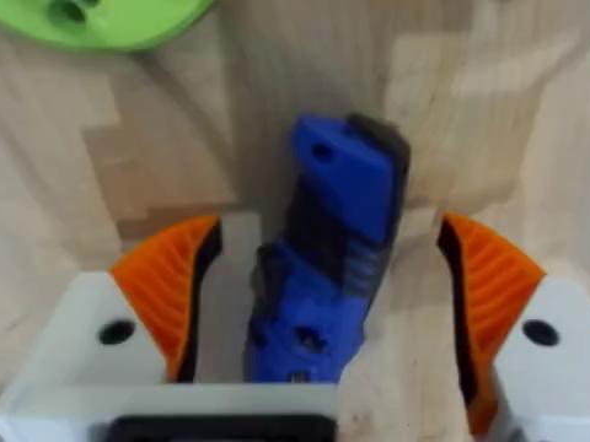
The spot at <264, 349> or the spot at <460, 415>, which one's closer?
[A] the spot at <460, 415>
[B] the spot at <264, 349>
B
Work out how far the spot at <438, 149> is from the spot at <465, 301>.
[A] 12.6 centimeters
[B] 6.6 centimeters
B
camera distance: the spot at <438, 149> less than the spot at <273, 57>?
[A] No
[B] Yes
A
Using depth, how far is the spot at <264, 349> from the spot at <284, 96>?
[A] 2.1 centimeters
[B] 10.9 centimeters
[C] 6.3 centimeters
[D] 3.7 centimeters
B
depth of the spot at <465, 301>
[A] 29.3 centimeters
[B] 15.1 centimeters
[C] 111.0 centimeters
[D] 57.1 centimeters
B
Less than 30 centimeters from the camera: is that where the spot at <419, 25> is?
[A] No
[B] Yes
B
i need the depth for the spot at <284, 96>
[A] 16.5 centimeters
[B] 64.5 centimeters
[C] 32.6 centimeters
A
